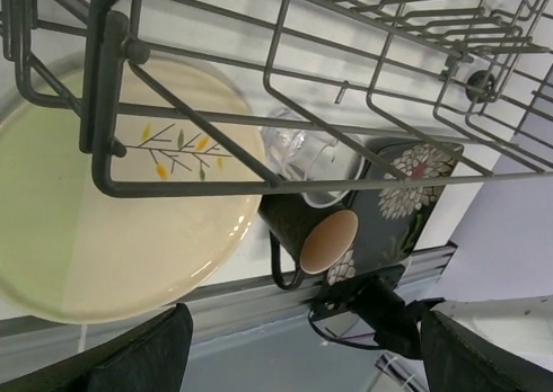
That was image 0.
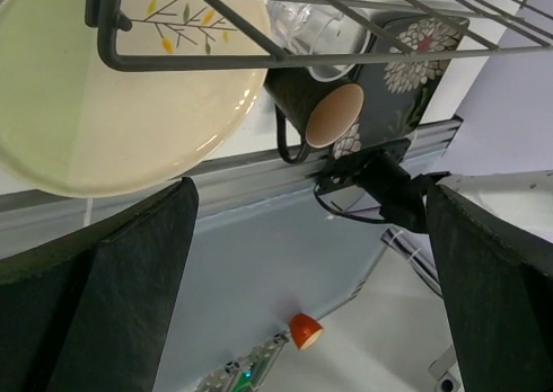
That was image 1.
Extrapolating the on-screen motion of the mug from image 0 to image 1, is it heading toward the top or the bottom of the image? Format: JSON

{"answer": "the top"}

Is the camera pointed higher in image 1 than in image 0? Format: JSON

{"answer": "no"}

